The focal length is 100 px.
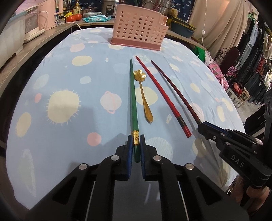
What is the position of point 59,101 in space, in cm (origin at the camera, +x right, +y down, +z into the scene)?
(-13.0, -1.4, 14.1)

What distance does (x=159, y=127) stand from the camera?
0.16m

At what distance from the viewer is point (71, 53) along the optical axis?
22.1 cm

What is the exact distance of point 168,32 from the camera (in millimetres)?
585

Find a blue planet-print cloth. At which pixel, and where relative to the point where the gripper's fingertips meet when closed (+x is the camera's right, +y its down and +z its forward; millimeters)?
(67, 81), offset (-134, -91, 37)

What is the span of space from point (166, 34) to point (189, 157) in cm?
79.8

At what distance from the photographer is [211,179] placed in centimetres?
11.6

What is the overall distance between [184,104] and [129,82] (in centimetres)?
12.0

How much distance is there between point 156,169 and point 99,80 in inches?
7.01

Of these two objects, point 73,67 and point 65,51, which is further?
point 65,51

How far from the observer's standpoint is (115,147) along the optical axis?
127mm

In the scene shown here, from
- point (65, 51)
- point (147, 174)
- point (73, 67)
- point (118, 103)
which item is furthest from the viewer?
point (65, 51)

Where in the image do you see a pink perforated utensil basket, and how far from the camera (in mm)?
(138,28), 256 mm

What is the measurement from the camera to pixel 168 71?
256mm

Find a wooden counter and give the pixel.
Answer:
[34, 42]

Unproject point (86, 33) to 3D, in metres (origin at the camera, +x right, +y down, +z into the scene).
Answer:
(-0.222, -0.348, 0.336)

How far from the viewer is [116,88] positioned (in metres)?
0.18

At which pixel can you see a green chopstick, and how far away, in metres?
[133, 95], 0.176 metres

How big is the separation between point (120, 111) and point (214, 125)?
0.16 metres

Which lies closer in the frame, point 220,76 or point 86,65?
point 86,65

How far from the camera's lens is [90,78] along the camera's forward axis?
184 mm
